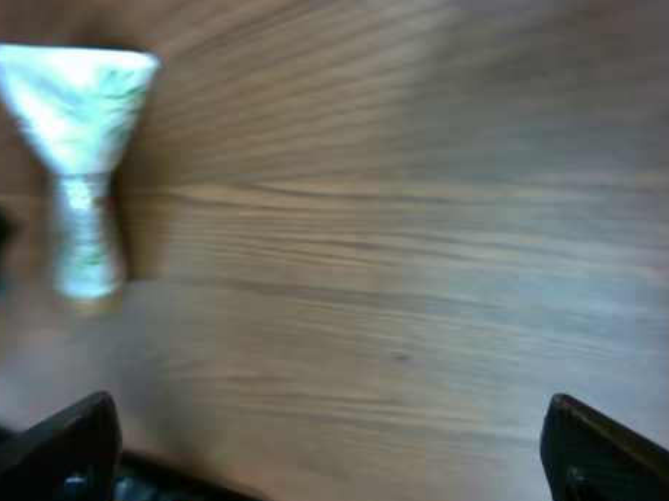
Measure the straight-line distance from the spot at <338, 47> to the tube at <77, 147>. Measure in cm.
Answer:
about 15.4 centimetres
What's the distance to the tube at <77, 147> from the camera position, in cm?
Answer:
about 25.8 centimetres
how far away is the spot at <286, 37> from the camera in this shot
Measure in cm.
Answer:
about 22.3 centimetres
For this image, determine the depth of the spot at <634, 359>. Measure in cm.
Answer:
about 23.3 centimetres
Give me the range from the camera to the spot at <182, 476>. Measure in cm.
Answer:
about 54.3 centimetres
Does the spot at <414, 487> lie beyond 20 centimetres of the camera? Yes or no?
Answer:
yes
